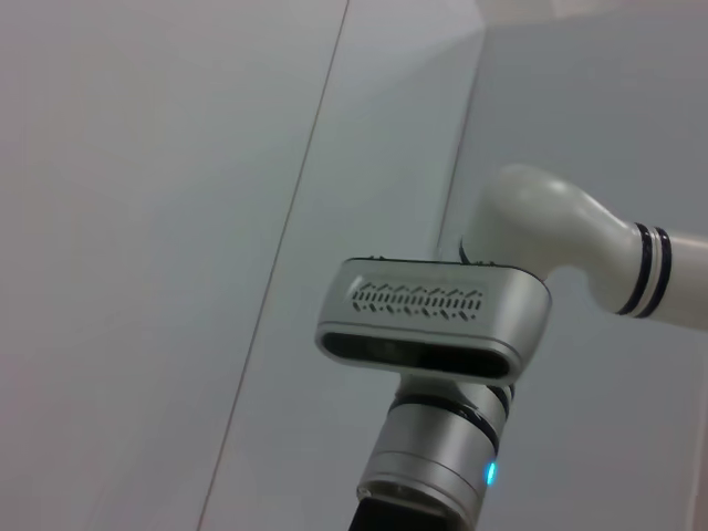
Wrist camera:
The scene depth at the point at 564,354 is 0.905 metres.
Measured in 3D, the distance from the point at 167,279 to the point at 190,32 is 0.209 metres.
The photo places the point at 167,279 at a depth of 0.573 metres.
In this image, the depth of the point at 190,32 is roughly 0.570 metres.
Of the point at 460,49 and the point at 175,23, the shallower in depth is the point at 175,23.
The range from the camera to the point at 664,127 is 0.945 metres.
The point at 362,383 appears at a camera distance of 0.875 metres.
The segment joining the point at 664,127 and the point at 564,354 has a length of 0.348 metres.
